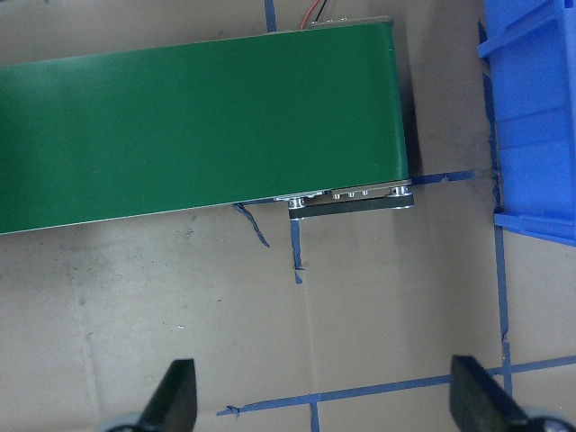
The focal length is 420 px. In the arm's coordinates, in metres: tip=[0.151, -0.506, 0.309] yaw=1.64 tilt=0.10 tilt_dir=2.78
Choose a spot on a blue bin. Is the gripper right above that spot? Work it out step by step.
Blue bin: at (528, 47)
Spot straight below the gripper: (289, 262)
Offset right in the image ≈ 0.226 m
Offset up in the image ≈ 0.209 m
Image right, in the arm's axes = (cos(yaw), sin(yaw)) = (cos(1.64), sin(1.64)) = (-0.069, 0.998)
Image up, in the arm's axes = (-sin(yaw), cos(yaw)) = (-0.998, -0.069)
Move = offset right * image right + offset up * image up = 0.226 * (-0.069, 0.998) + 0.209 * (-0.998, -0.069) = (-0.224, 0.211) m
New position = tip + move = (0.151, -0.506) + (-0.224, 0.211) = (-0.073, -0.295) m
Distance to move = sqrt((-0.224)^2 + 0.211^2) = 0.308 m
Lined up (within 0.02 m)? 0.308 >= 0.02, so no
